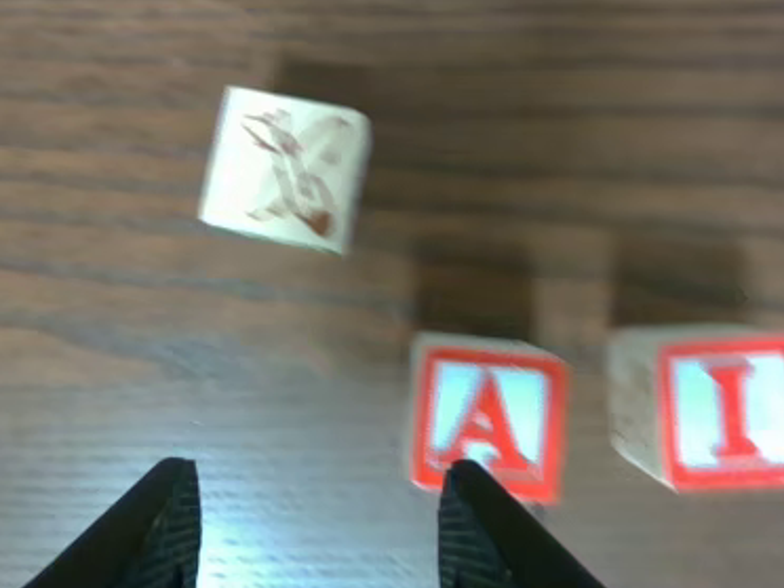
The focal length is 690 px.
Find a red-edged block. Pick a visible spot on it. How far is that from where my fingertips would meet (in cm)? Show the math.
Where the fingertips would meet: at (306, 495), depth ≈ 9.5 cm
Red-edged block: at (492, 382), depth ≈ 13.9 cm
Forward = object depth − fingertip depth = 13.9 − 9.5 = 4.4 cm
Right of the fingertips ≈ 3.7 cm
Down from the fingertips ≈ -0.7 cm
Distance = √(forward² + right² + down²) = √(4.4² + 3.7² + (-0.7)²) = 5.8 cm
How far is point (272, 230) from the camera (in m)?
0.14
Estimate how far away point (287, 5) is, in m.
0.18
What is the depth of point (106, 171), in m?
0.18
